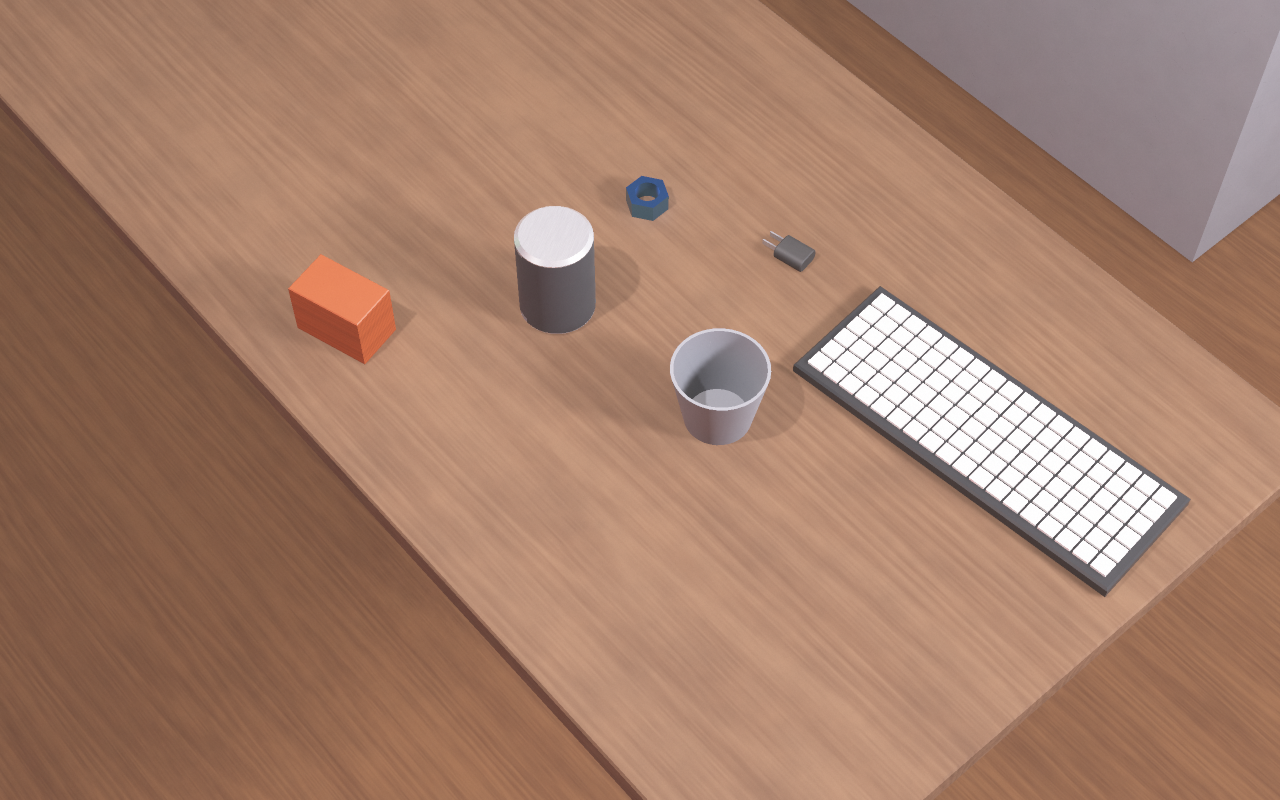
- Give me a length estimate for the keyboard. No need to be exact.
- around 0.4 meters
- 0.2 meters: is the can wider than that? Reply YES or NO.
- NO.
